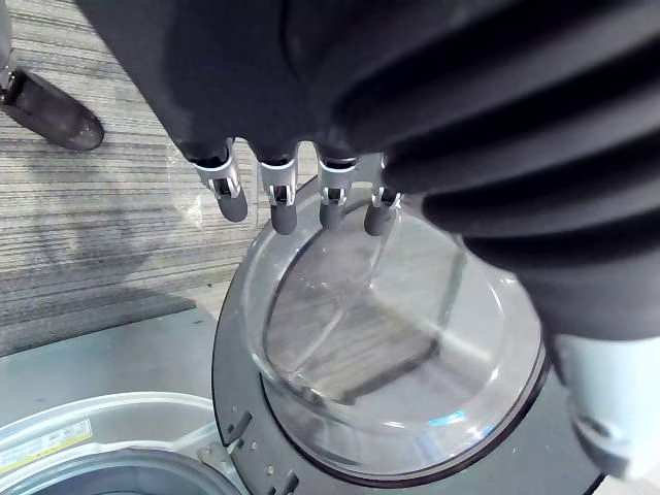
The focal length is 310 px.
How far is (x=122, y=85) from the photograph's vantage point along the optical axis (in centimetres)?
49.7

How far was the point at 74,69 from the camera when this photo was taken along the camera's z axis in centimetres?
45.6

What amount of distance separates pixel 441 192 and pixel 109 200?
0.64m

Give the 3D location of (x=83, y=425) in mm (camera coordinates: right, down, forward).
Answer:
(-297, 195, 362)

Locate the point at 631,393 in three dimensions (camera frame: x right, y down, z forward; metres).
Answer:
(0.081, 0.037, 0.085)

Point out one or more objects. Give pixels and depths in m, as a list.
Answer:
- round door [382, 341]: 0.310 m

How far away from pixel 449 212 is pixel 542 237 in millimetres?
20

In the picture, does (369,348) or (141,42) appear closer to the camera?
(141,42)

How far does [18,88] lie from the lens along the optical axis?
0.38 metres

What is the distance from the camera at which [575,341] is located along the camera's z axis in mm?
76

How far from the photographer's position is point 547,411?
0.24 metres

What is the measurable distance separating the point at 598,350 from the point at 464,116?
0.07 m

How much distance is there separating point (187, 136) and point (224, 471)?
1.284 feet

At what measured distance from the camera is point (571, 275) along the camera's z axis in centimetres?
6.1

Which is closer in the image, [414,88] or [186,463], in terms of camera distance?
[414,88]

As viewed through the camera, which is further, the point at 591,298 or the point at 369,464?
the point at 369,464

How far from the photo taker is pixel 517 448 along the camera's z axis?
0.24 metres

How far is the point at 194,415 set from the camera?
399 millimetres
